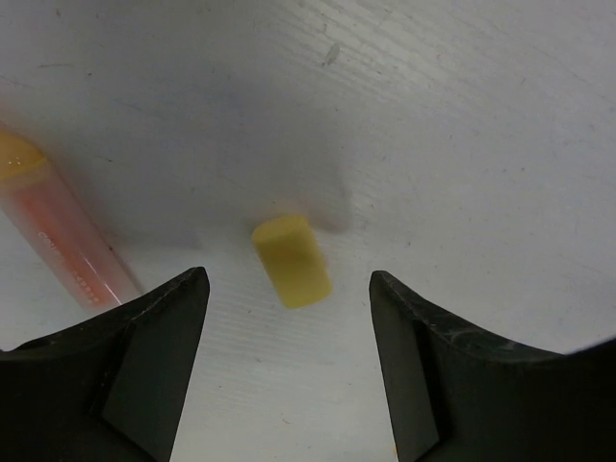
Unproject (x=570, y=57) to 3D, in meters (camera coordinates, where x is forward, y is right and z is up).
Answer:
(0.142, 0.103, 0.068)

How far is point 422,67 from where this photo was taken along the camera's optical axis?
0.454 feet

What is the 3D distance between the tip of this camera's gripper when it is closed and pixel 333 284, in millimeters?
41

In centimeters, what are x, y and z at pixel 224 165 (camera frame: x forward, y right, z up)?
(14.8, -3.0, 2.7)

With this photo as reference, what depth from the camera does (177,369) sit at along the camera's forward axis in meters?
0.116

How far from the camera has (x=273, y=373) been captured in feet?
0.688

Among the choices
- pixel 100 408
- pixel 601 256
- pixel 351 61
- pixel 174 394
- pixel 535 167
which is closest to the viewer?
pixel 100 408

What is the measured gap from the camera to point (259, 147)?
14.6cm

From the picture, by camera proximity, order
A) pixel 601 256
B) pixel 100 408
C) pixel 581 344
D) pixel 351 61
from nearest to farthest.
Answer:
pixel 100 408
pixel 351 61
pixel 601 256
pixel 581 344

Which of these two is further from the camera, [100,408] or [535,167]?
[535,167]

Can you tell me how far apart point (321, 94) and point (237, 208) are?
56mm

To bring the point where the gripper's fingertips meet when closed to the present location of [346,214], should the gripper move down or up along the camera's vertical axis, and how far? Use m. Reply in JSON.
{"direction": "up", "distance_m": 0.026}

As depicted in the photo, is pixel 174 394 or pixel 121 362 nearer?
pixel 121 362

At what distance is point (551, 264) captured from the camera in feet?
0.633

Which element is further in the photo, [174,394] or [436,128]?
[436,128]

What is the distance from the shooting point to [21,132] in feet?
0.434

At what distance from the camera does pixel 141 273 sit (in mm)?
168

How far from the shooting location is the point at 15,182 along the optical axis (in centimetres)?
13.0

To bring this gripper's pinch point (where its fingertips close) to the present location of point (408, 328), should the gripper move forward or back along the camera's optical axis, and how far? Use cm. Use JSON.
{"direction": "back", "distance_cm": 5.6}

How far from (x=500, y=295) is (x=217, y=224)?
15.1 cm

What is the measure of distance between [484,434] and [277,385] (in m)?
0.169

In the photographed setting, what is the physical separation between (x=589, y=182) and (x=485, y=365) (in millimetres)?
162

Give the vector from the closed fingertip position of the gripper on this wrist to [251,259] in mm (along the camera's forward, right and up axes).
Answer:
(21, -17, 6)

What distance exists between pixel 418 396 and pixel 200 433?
0.187 m

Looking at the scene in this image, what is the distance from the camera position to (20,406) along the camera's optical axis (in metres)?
0.055

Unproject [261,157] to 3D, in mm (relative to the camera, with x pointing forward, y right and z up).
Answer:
(148, -15, 30)

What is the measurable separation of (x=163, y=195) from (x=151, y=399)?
3.22 inches
